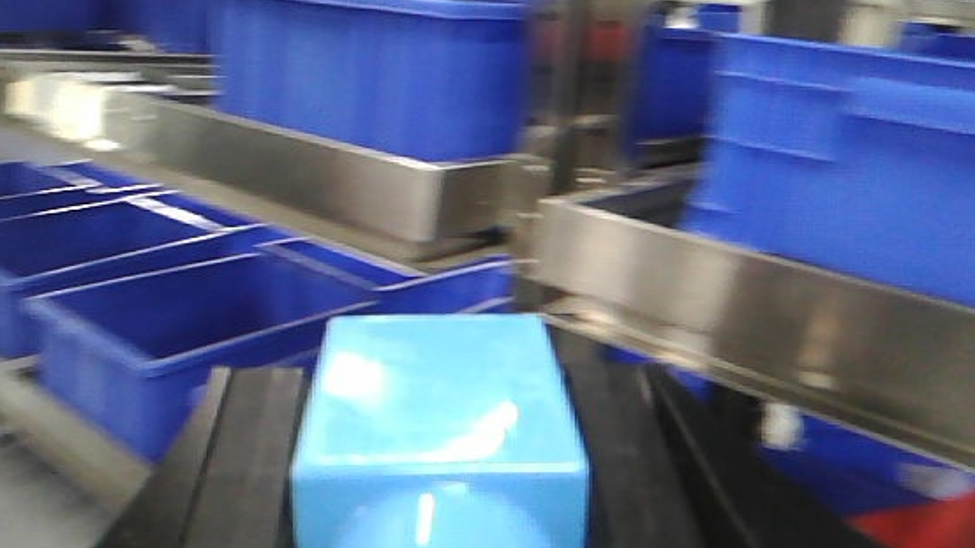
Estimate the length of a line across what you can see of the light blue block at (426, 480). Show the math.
Actual size ≈ 3.1 cm
Opposite edges: (293, 480), (587, 480)
Size in the image = 587 - 293 = 294 px
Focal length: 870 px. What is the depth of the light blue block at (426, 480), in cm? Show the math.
Depth = focal length * actual size / size in the image = 870 * 3.1 / 294 = 9.2 cm
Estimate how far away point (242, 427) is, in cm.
10.2
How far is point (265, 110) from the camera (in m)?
1.00
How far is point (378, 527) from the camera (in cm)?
8.7
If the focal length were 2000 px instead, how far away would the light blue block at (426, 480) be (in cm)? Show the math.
Depth = focal length * actual size / size in the image = 2000 * 3.1 / 294 = 21.1 cm
